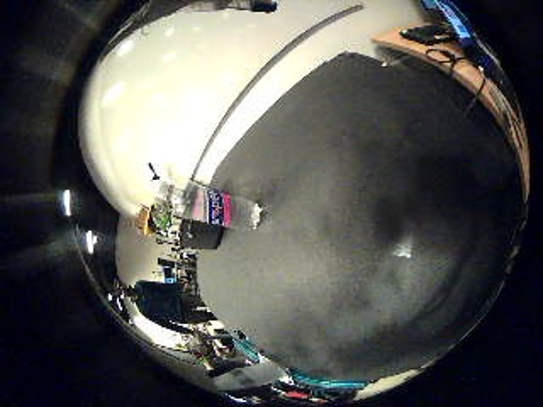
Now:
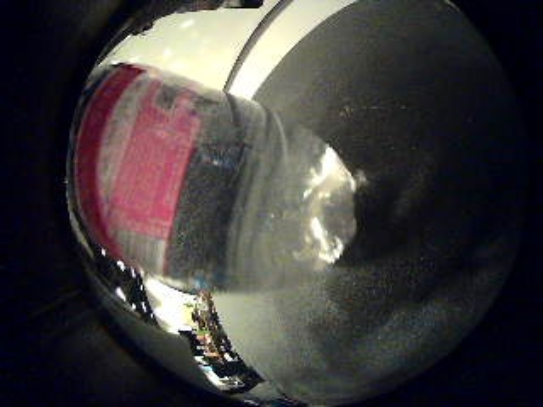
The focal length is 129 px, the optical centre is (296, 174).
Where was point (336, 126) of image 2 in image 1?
[258, 194]
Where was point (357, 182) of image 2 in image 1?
[259, 209]
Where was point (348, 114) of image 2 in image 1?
[260, 191]
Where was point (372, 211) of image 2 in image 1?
[261, 215]
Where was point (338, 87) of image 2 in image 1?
[260, 179]
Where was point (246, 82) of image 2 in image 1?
[223, 143]
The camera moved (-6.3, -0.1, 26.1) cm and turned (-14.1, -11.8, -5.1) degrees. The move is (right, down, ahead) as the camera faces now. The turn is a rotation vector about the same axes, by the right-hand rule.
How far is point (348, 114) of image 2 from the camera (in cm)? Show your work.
In image 1: (260, 191)
Lens distortion: too large to triangulate
Depth by eye: about 8.5 cm
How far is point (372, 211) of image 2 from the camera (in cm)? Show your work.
In image 1: (261, 215)
Lens distortion: too large to triangulate
Depth by eye: about 5.7 cm
